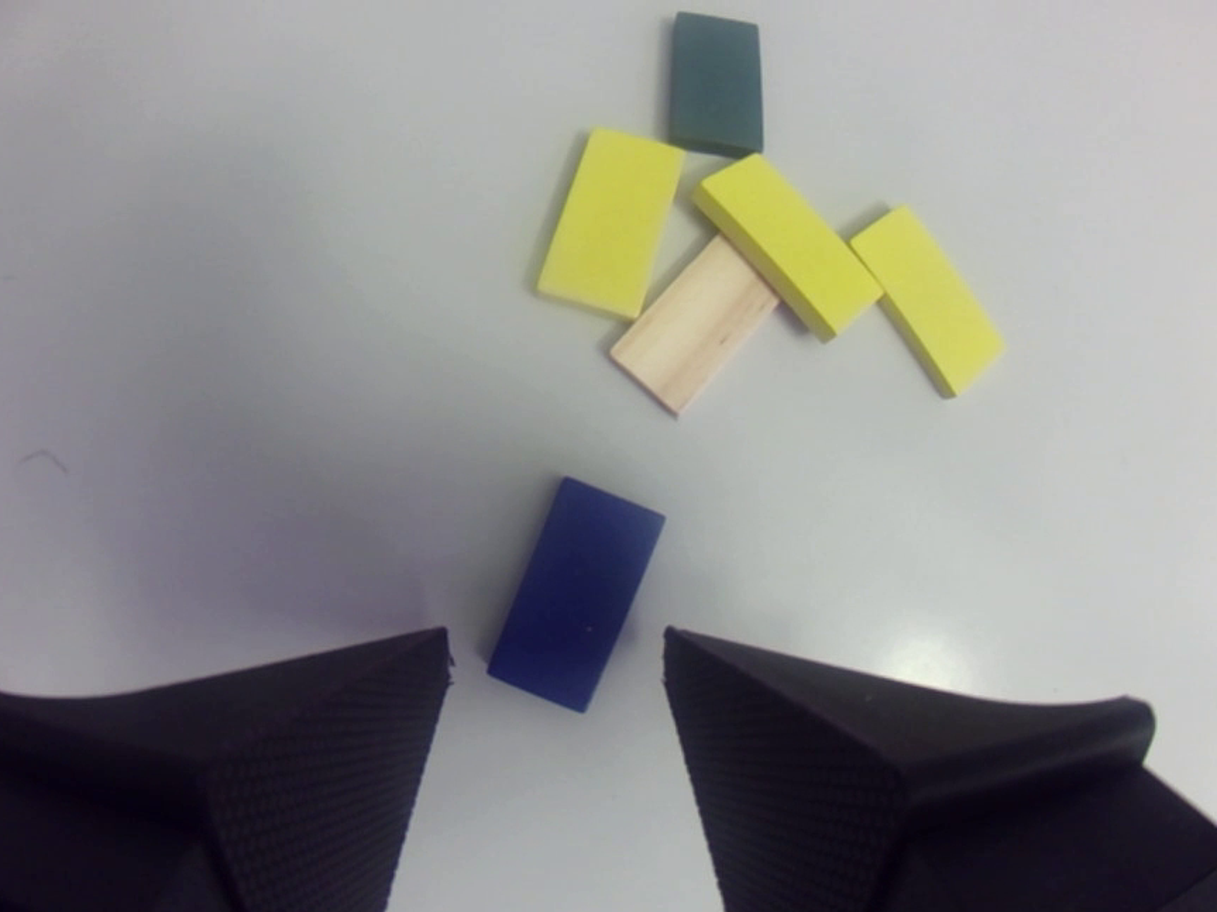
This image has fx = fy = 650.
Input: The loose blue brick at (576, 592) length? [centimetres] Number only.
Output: 4.1
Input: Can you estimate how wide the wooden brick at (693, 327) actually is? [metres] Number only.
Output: 0.019
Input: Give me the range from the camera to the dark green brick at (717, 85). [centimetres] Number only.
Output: 12.6
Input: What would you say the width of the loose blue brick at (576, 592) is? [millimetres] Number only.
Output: 21
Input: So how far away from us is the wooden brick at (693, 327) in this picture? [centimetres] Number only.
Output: 12.4
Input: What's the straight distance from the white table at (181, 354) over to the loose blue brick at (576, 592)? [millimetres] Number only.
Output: 105
